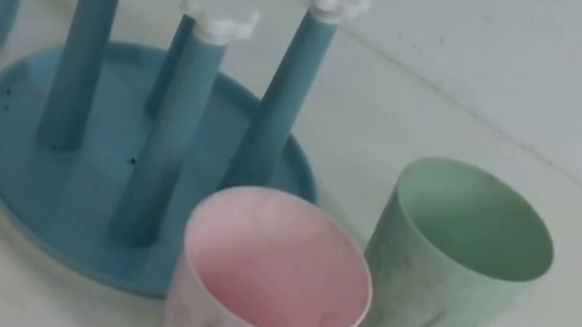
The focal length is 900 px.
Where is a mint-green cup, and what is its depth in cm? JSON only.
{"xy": [458, 245], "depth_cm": 46.1}
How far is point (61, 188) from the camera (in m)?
0.453
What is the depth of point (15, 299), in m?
0.399
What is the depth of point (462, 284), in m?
0.389
